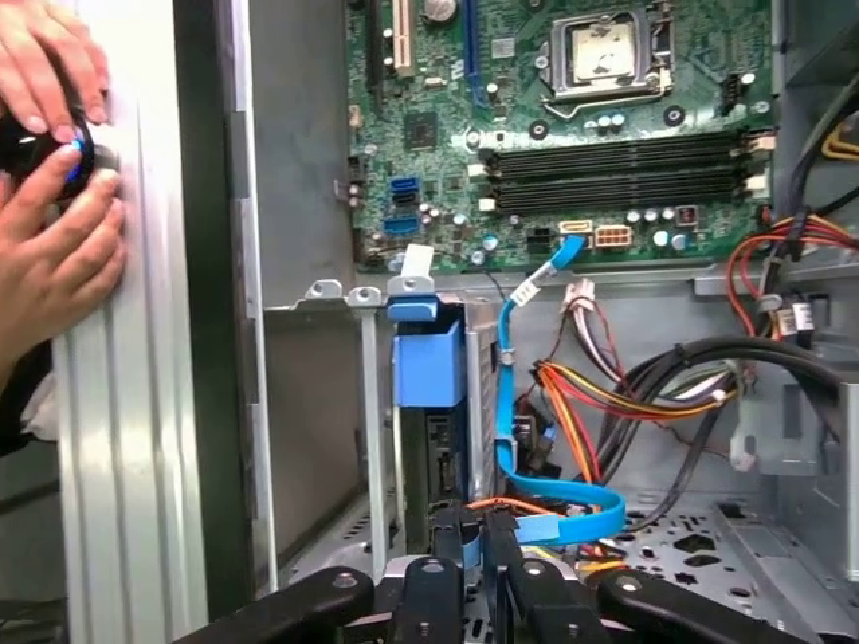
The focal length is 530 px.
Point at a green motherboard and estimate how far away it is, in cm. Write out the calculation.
Pixel: (517, 124)
Edges: (350, 136), (772, 136)
Apparent span = 772 - 350 = 422 px
True span ≈ 24.3 cm
Distance = focal length × true span / apparent span = 530 × 24.3 / 422 = 30.5 cm
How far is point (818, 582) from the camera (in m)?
0.239
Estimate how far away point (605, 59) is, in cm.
30.2
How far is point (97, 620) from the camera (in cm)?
43.5
